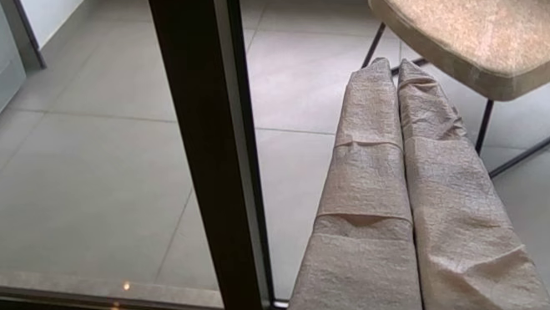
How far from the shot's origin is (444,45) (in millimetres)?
1277

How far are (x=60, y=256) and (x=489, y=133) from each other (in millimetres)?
1170

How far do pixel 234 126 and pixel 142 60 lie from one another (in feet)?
3.960

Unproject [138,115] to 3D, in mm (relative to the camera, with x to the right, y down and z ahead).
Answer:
(-398, -117, 1726)

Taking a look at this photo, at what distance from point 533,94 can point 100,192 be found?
1.277m

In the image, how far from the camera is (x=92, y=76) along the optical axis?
1.855 m

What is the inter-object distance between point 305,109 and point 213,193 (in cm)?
84.9

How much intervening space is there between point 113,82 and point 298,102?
0.603m

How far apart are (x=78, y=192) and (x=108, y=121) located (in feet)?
0.838

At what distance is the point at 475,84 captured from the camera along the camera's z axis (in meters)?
1.231

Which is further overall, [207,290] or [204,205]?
[207,290]

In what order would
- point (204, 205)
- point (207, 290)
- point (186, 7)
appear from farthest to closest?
point (207, 290) → point (204, 205) → point (186, 7)

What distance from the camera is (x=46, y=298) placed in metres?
1.288

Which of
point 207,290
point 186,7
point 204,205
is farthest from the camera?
point 207,290

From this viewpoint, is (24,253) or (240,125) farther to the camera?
(24,253)

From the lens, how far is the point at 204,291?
1319mm

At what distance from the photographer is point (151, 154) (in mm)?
1623

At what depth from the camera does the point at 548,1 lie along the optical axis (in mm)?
1362

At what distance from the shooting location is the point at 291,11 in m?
1.988

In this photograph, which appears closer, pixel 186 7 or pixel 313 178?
pixel 186 7

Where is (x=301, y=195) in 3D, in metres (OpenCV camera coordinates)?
(0.079, 0.111, 1.468)

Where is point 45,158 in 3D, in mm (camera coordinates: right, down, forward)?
(-632, 8, 1651)

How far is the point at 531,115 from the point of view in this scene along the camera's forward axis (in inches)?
60.31
